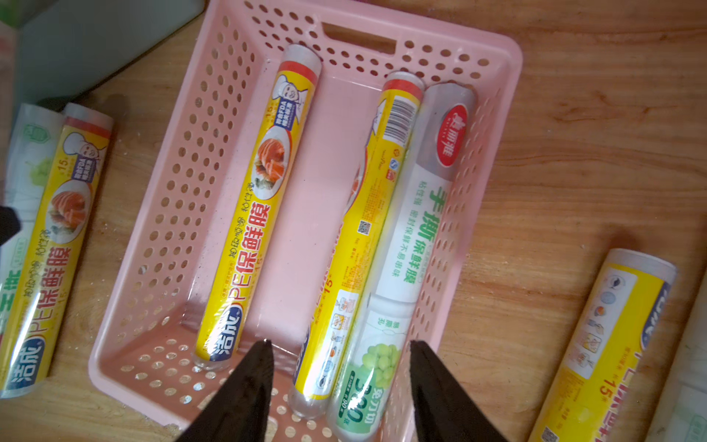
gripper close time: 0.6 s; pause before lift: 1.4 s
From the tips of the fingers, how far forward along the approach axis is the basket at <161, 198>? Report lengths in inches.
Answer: 5.4
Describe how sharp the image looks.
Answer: Slightly soft and grainy
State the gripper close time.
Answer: 0.6 s
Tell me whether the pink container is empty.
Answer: No, the pink container has rolls in it.
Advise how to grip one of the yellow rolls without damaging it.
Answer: Gently, around its middle
